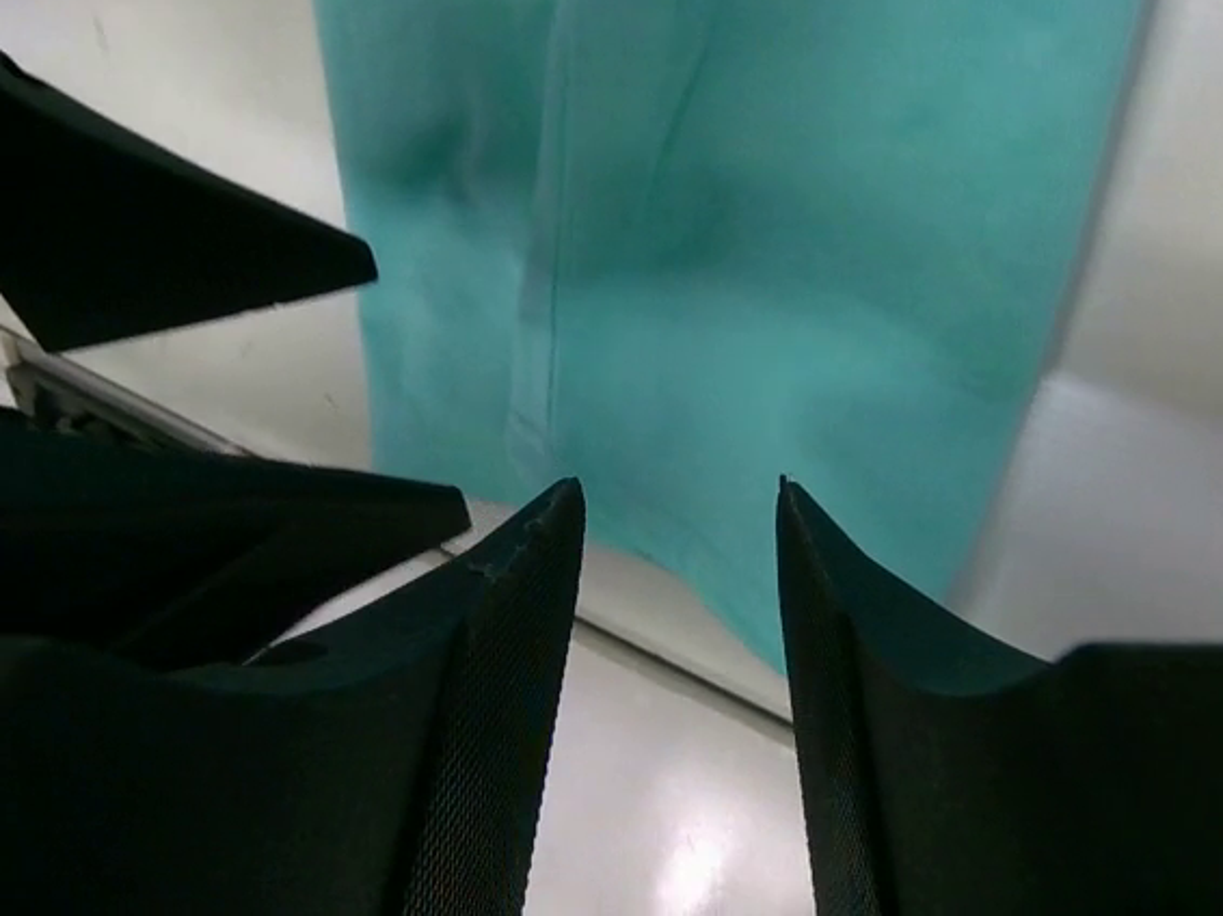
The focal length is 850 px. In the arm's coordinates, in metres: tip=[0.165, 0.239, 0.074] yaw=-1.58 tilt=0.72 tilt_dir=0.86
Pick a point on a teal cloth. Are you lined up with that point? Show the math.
Teal cloth: pixel (722, 165)
Spot straight below the gripper: (828, 386)
Gap right in the image ≈ -0.027 m
Gap up in the image ≈ 0.047 m
Image right, in the arm's axes = (cos(yaw), sin(yaw)) = (cos(-1.58), sin(-1.58)) = (-0.009, -1.000)
Image up, in the arm's axes = (-sin(yaw), cos(yaw)) = (1.000, -0.009)
Move = gap right × image right + gap up × image up = -0.027 × (-0.009, -1.000) + 0.047 × (1.000, -0.009) = (0.047, 0.027) m
Target = tip + move = (0.165, 0.239) + (0.047, 0.027) = (0.212, 0.266) m
Length of the move = √(0.047² + 0.027²) = 0.054 m
Lined up (within 0.02 m)? 0.054 ≥ 0.02, so no
